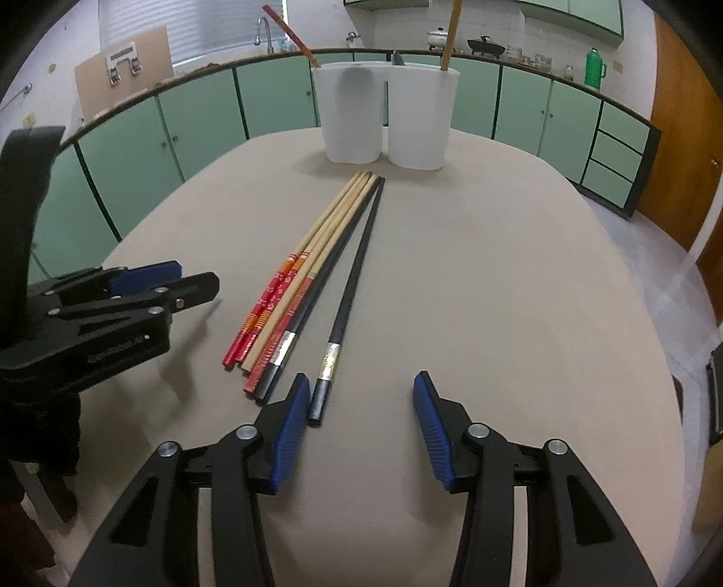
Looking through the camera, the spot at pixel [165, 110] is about 31 inches away.
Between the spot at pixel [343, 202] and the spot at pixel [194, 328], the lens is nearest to the spot at pixel [194, 328].
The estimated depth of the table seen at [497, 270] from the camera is 7 inches.
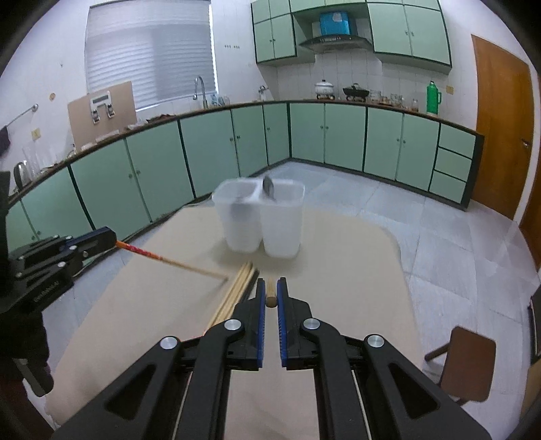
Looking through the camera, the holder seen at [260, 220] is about 13 inches away.
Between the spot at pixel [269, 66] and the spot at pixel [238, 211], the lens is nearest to the spot at pixel [238, 211].
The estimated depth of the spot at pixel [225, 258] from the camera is 15 inches.
